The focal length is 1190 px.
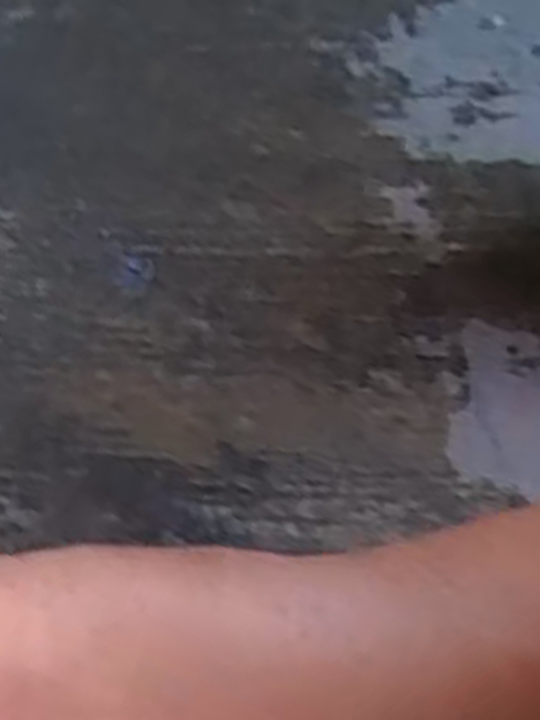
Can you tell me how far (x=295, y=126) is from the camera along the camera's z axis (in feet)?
3.498

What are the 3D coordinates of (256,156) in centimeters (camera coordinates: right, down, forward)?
(-1.2, -18.4, 106.3)

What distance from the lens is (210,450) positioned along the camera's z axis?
91.8cm

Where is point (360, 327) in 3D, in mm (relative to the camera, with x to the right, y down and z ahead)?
(73, -27, 967)

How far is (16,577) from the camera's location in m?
0.264

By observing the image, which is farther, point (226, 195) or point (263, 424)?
point (226, 195)

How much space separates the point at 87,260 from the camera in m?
1.010

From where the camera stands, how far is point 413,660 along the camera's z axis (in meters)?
0.308

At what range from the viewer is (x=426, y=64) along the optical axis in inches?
43.90

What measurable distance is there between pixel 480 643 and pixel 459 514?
58.4 cm

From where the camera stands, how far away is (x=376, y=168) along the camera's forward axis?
3.461ft

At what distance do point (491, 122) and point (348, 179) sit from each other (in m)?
0.147

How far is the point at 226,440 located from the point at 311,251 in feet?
0.617

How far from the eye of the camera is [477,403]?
0.937m

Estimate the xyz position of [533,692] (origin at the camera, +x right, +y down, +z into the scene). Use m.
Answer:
(0.067, 0.085, 0.321)

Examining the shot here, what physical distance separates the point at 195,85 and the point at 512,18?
1.067 feet

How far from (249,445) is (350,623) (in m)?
0.620

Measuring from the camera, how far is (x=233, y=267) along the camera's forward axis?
100.6cm

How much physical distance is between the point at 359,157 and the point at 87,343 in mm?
298
